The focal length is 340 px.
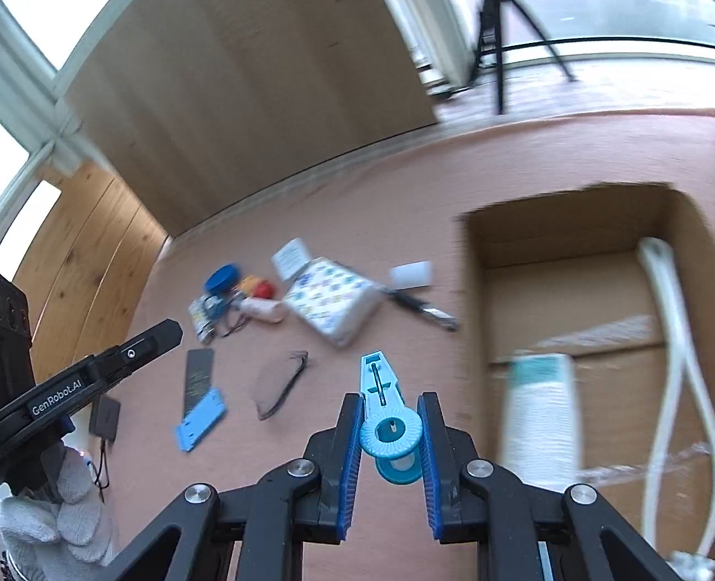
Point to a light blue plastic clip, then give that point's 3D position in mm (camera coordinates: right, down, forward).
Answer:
(383, 385), at (9, 32, 113)

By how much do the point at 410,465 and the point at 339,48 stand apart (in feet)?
1.41

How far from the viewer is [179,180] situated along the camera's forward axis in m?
0.51

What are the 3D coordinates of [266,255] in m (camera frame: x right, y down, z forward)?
(-0.110, -0.043, 0.401)

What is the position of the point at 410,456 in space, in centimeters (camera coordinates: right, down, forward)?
(1.6, 5.1, 9.5)

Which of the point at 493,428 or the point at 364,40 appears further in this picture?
the point at 364,40

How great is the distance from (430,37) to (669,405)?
1.660 feet

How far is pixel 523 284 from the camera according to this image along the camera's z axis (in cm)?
22.2

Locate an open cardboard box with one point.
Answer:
(476, 275)

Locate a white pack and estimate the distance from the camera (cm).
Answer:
(541, 418), 15.2 cm

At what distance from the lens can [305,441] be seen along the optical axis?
24.7 cm

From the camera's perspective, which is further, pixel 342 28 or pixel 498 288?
pixel 342 28

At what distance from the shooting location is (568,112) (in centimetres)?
30.6

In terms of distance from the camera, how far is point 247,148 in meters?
0.46

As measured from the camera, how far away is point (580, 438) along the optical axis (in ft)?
0.46

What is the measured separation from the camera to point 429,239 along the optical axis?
294 mm

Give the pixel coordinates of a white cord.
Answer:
(676, 357)

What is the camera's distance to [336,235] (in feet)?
1.17

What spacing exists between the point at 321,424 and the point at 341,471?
7.33 inches

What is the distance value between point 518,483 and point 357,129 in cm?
44.3

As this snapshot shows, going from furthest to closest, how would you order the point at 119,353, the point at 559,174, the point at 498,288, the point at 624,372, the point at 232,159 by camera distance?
the point at 232,159 → the point at 559,174 → the point at 498,288 → the point at 624,372 → the point at 119,353
